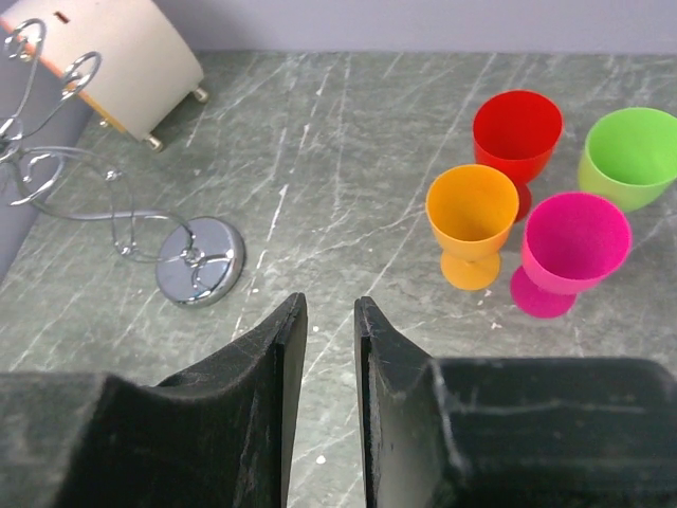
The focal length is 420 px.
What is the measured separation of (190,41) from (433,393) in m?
0.953

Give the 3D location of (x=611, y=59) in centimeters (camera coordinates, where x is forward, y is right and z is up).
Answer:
(58.9, 38.0, 27.4)

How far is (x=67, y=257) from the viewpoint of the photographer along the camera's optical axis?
730mm

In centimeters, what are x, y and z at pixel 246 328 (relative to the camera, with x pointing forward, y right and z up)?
(58.7, -14.0, -10.9)

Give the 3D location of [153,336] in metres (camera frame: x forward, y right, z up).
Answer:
(0.624, -0.290, -0.128)

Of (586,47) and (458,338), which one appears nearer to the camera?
(458,338)

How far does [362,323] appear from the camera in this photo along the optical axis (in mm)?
113

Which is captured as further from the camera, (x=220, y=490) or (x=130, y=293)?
(x=130, y=293)

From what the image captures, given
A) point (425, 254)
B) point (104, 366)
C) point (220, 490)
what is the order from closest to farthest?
point (220, 490)
point (425, 254)
point (104, 366)

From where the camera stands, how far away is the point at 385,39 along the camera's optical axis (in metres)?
0.688

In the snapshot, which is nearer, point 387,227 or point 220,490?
point 220,490

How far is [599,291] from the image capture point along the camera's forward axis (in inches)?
19.08

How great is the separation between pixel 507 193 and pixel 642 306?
229 millimetres

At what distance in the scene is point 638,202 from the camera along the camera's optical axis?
1.248 feet

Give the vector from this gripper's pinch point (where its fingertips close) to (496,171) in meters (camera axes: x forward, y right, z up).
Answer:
(0.243, 0.145, 0.092)

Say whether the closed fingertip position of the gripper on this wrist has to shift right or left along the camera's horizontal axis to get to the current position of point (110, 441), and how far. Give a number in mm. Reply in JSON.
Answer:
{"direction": "left", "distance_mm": 17}

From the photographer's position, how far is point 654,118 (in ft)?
1.239

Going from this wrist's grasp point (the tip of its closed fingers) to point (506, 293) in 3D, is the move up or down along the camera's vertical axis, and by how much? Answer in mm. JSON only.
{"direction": "down", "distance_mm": 36}

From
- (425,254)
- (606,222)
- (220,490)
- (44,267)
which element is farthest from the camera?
(44,267)

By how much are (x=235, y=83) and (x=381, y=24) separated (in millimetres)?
292

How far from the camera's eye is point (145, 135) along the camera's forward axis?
0.725 m

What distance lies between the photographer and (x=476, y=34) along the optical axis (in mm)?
629

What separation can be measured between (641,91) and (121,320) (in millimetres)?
829

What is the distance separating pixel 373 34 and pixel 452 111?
0.637 feet

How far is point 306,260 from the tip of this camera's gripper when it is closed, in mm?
456

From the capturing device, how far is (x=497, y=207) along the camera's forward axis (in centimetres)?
42.5

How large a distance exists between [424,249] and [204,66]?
1.934 feet
